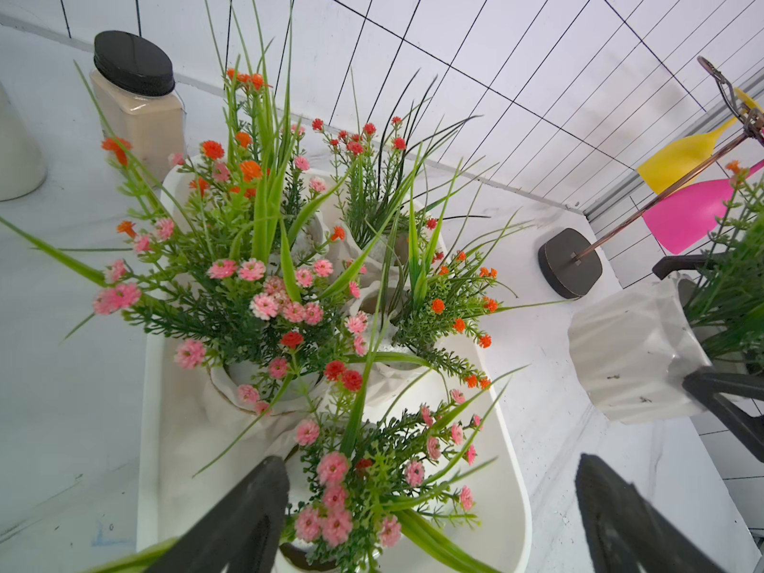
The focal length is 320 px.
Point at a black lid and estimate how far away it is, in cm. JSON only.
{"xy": [130, 60], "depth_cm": 21.6}
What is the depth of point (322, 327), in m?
0.174
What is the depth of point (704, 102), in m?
0.653
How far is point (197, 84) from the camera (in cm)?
36.8
